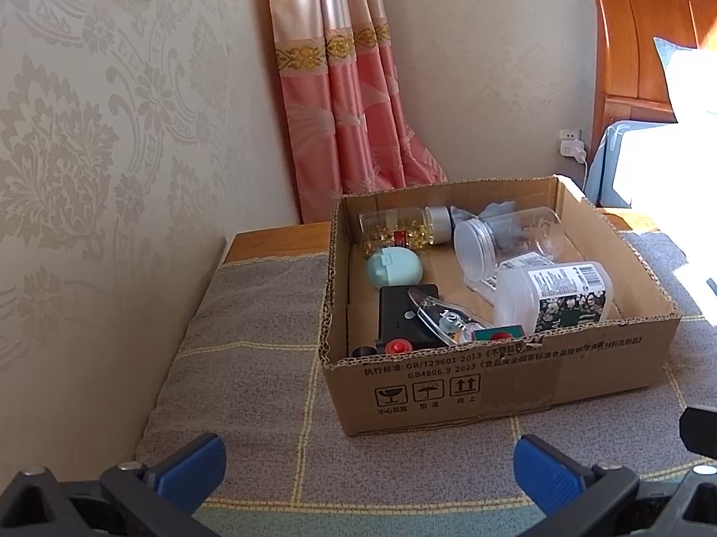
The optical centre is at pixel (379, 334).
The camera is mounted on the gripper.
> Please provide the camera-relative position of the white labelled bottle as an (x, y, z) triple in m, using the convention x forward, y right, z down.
(0.288, 0.125, -0.025)
